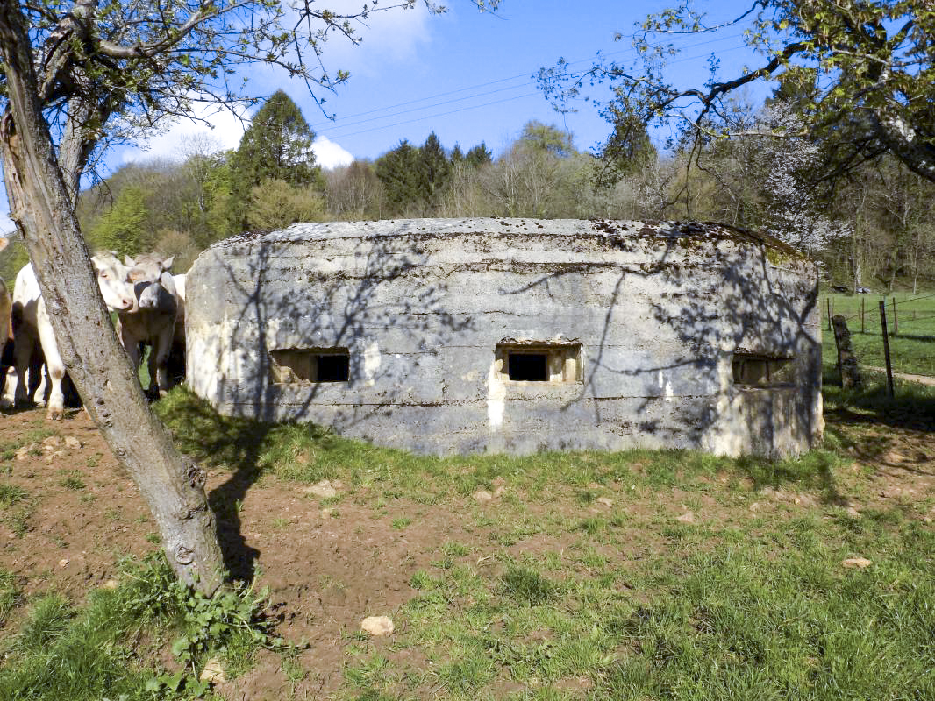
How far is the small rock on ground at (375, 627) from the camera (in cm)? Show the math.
Opposite edges: (360, 625), (394, 625)
True size ≈ 21.7 cm
Size in pixels = 394 - 360 = 34 px
Focal length ≈ 630 px
Distance from the camera = focal length × true size / size in pixels = 630 × 21.7 / 34 = 402.1 cm
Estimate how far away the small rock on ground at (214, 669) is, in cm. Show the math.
Opposite edges: (213, 657), (213, 684)
True size ≈ 15.5 cm
Size in pixels = 684 - 657 = 27 px
Distance from the camera = focal length × true size / size in pixels = 630 × 15.5 / 27 = 361.7 cm
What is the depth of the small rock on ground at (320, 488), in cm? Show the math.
Opposite edges: (308, 494), (334, 483)
True size ≈ 25.9 cm
Size in pixels = √((334 - 308)² + (494 - 483)²) = 28 px
Distance from the camera = focal length × true size / size in pixels = 630 × 25.9 / 28 = 582.8 cm
